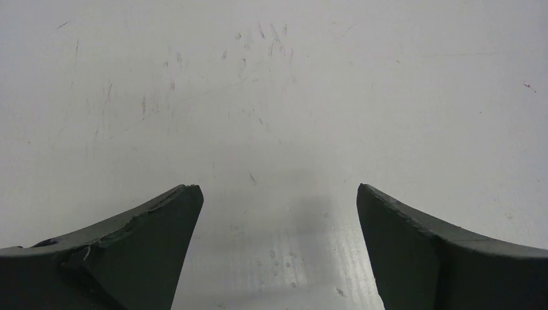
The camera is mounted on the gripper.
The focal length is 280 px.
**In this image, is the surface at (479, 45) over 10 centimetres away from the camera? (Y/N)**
Y.

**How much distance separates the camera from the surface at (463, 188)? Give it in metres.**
0.21 metres.

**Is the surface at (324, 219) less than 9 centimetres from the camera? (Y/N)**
N.

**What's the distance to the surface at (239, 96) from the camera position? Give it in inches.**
9 inches.

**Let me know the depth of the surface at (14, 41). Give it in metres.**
0.24 metres.

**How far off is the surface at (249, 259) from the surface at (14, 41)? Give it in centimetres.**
27 centimetres.

